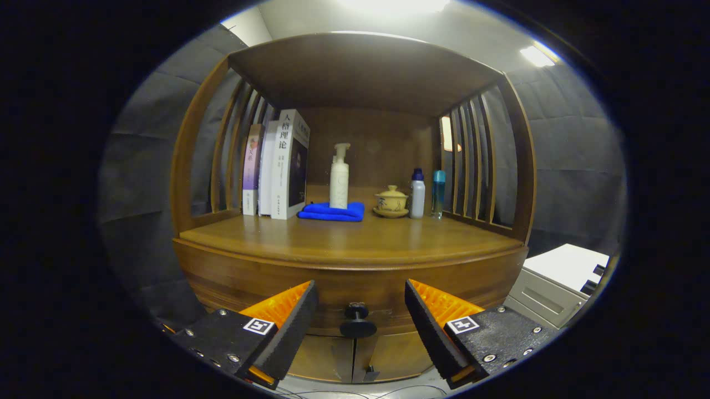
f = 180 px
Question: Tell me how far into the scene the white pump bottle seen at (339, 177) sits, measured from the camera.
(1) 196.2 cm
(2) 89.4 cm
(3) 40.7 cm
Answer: 3

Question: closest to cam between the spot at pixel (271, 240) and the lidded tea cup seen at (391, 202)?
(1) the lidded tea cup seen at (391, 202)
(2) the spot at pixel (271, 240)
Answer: 2

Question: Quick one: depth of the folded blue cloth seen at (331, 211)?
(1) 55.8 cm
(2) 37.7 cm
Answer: 2

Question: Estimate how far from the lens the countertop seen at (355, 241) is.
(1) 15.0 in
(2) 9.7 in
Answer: 2

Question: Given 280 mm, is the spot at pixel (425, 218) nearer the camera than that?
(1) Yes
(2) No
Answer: 2

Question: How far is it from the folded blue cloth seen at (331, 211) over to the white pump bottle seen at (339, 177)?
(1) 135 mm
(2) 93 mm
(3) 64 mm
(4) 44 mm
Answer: 2

